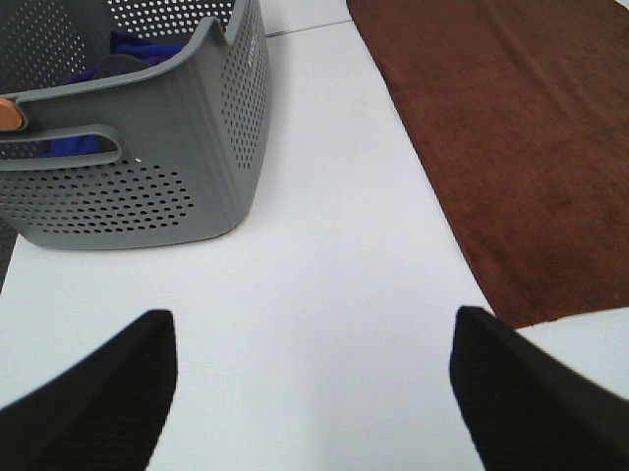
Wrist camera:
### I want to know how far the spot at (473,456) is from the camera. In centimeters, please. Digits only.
27.3

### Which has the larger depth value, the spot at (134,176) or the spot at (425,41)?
spot at (425,41)

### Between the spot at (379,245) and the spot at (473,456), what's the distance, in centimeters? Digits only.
15.1

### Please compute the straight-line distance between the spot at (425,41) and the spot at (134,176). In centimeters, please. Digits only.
33.5

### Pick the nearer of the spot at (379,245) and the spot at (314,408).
spot at (314,408)

